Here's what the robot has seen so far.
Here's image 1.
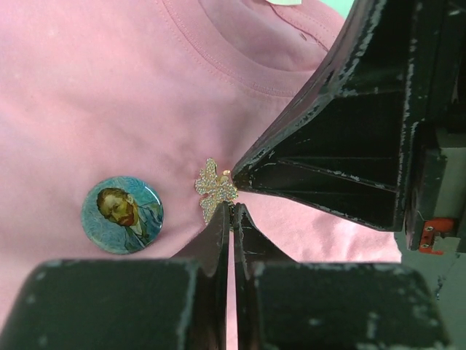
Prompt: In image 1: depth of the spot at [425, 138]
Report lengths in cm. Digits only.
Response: 8.1

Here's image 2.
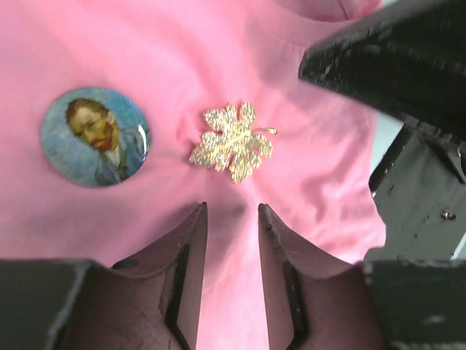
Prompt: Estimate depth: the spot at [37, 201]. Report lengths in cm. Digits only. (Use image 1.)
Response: 14.9

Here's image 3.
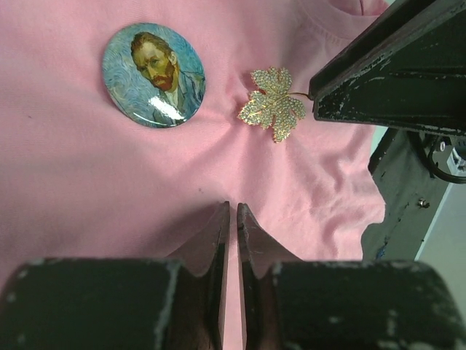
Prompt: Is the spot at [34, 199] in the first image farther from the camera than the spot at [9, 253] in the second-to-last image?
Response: Yes

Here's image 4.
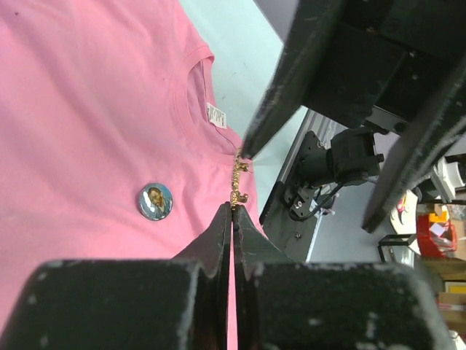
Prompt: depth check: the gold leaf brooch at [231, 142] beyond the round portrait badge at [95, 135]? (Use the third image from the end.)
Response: Yes

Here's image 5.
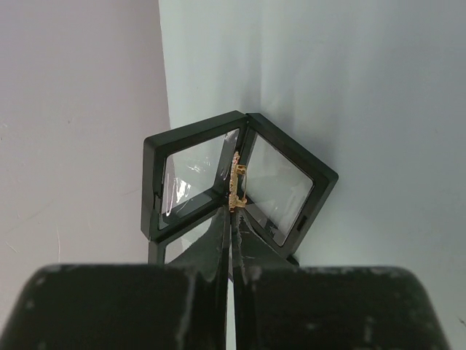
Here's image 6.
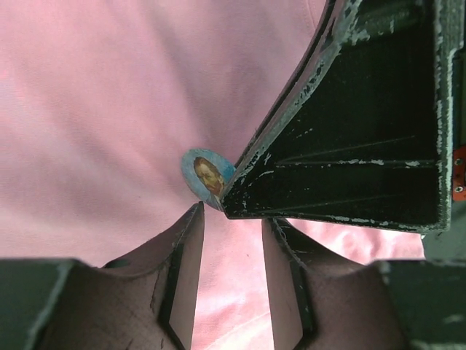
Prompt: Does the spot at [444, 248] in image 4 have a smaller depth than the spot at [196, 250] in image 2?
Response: No

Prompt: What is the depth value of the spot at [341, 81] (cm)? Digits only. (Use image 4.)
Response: 16.3

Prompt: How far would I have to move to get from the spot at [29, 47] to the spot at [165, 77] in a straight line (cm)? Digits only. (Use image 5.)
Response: 11.0

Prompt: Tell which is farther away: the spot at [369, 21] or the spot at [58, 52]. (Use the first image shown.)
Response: spot at [58, 52]

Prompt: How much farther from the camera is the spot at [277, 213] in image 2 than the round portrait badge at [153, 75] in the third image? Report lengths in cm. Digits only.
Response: 4.9

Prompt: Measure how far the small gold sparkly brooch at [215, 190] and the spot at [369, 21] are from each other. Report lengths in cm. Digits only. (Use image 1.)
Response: 11.6

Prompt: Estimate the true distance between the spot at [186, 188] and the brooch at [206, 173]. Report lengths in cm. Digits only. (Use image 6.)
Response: 1.7

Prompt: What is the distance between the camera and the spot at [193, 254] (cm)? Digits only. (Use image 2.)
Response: 9.3

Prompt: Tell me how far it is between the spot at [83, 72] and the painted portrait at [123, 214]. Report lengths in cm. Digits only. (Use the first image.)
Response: 8.0

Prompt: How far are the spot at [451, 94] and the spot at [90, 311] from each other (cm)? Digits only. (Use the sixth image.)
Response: 9.2

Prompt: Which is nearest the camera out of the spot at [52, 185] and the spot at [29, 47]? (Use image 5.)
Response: spot at [29, 47]

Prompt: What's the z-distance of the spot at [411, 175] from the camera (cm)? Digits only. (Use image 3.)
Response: 26.4

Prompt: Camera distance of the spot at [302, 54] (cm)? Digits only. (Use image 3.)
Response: 17.2

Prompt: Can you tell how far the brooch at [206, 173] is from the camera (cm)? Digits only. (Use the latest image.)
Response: 15.6

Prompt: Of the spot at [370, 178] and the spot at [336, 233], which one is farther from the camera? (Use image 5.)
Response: spot at [336, 233]

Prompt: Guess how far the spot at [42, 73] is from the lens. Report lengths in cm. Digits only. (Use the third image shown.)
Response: 10.0

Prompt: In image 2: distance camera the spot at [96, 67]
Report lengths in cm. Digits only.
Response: 12.5

